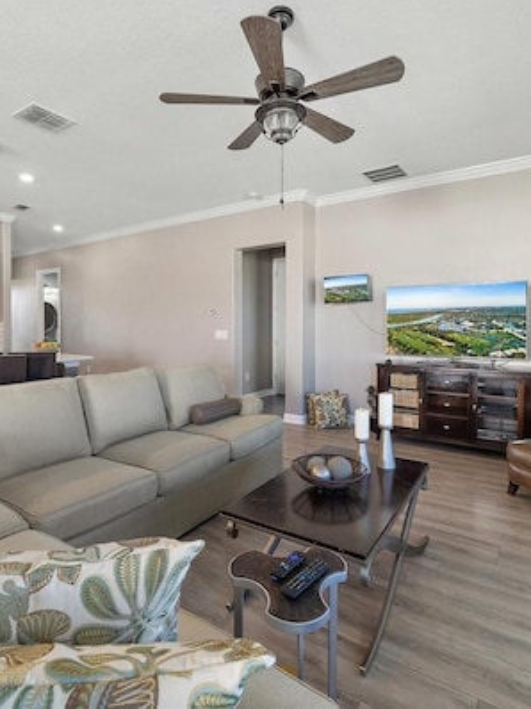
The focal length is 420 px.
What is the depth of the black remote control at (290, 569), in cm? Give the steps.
Edges: (272, 580), (302, 552)
Physical span parallel to the image plane ≈ 13.5 cm
Span in pixels = √((302 − 272)² + (580 − 552)²) = 41 px
Depth = focal length × physical span ÷ span in pixels = 420 × 13.5 ÷ 41 = 138.3 cm
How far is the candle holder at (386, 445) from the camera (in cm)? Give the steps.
Edges: (387, 426), (387, 470)
Physical span parallel to the image plane ≈ 22.2 cm
Span in pixels = 470 − 426 = 44 px
Depth = focal length × physical span ÷ span in pixels = 420 × 22.2 ÷ 44 = 211.9 cm
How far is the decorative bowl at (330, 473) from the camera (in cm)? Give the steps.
Edges: (291, 468), (367, 468)
Physical span parallel to the image plane ≈ 34.7 cm
Span in pixels = 367 − 291 = 76 px
Depth = focal length × physical span ÷ span in pixels = 420 × 34.7 ÷ 76 = 191.8 cm
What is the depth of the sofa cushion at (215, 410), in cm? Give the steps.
Edges: (188, 418), (242, 404)
Physical span parallel to the image plane ≈ 40.2 cm
Span in pixels = √((242 − 188)² + (418 − 404)²) = 56 px
Depth = focal length × physical span ÷ span in pixels = 420 × 40.2 ÷ 56 = 301.5 cm
